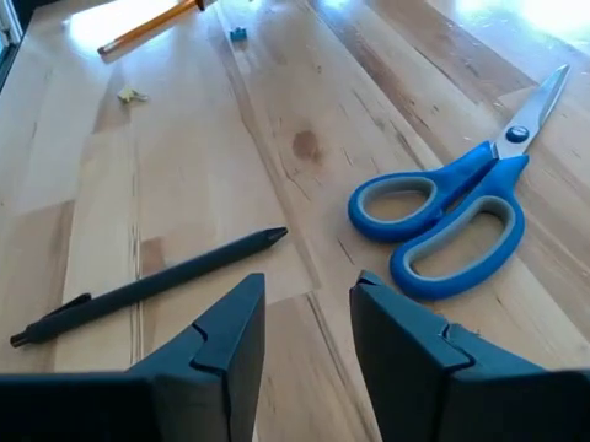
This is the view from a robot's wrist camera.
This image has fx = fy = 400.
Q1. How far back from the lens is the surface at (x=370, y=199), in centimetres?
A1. 21.2 centimetres

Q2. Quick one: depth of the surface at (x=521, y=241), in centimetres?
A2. 18.8 centimetres

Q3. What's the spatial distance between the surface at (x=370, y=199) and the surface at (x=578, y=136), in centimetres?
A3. 12.2 centimetres

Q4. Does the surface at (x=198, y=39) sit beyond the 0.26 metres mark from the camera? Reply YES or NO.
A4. YES

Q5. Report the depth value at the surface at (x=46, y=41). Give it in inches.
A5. 17.2 inches

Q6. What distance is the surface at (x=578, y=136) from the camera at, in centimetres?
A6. 22.6 centimetres

